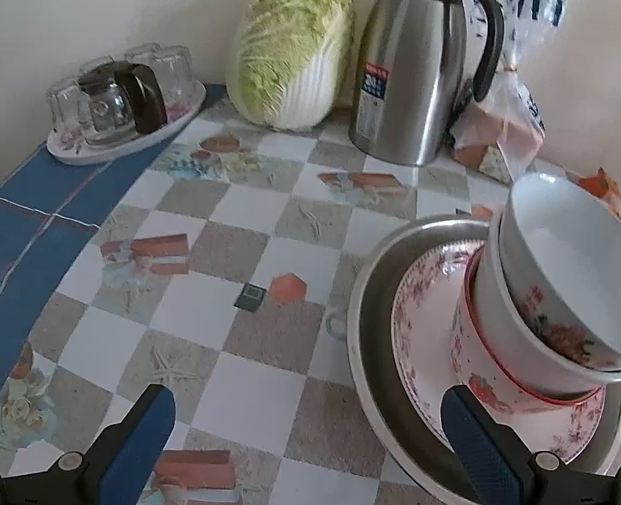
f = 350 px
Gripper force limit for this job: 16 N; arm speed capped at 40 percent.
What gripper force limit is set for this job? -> The gripper force limit is set to 16 N.
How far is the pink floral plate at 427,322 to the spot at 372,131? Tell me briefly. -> About 26.4 centimeters apart.
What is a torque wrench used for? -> It is used to tighten a bolt or nut to a specific torque.
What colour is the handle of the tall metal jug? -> Black
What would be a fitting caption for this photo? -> A gripper reaches over a checked tabletop with a cabbage, a metal jug and stacked bowls.
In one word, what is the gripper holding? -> Nothing
